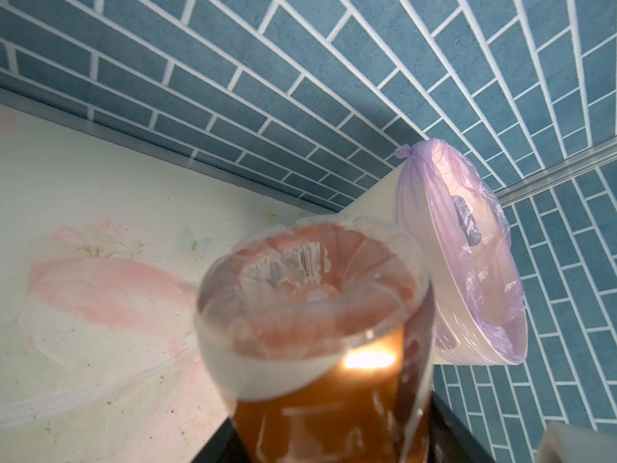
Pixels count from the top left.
How far do I need to slide sideways to line up with the faint butterfly at (198,246)? Give it in inches.
=> left: 8.1
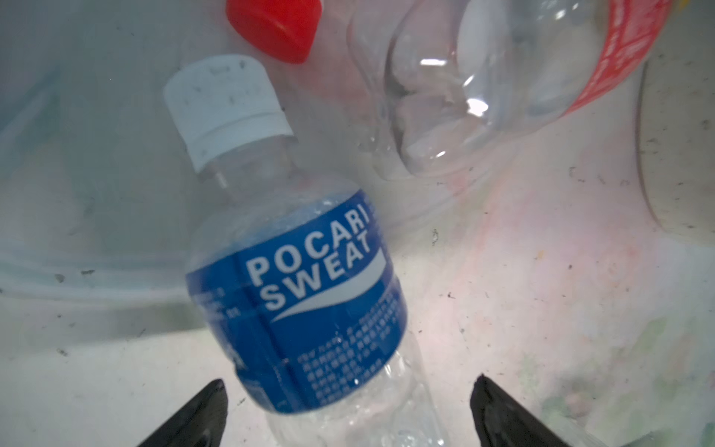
How far do I need to slide sideways to line up with the blue-labelled bottle? Give it in inches.
=> left: 0.5
